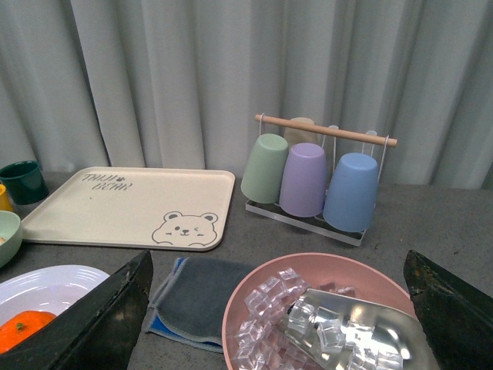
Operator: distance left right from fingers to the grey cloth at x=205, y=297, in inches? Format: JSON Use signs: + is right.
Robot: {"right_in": -2.6}
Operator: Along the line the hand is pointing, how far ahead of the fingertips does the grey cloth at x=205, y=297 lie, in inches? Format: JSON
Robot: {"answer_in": 8.4}
